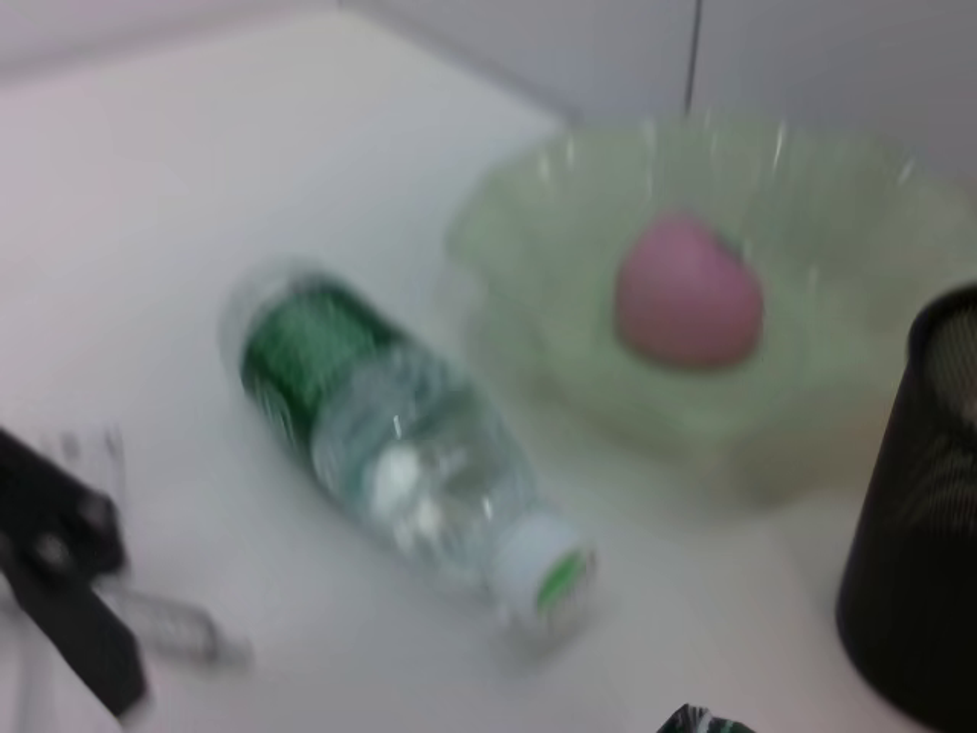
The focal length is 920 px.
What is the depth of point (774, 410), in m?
0.370
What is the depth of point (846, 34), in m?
0.420
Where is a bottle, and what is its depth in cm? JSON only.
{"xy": [402, 442], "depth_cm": 29.6}
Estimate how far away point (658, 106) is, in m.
0.534
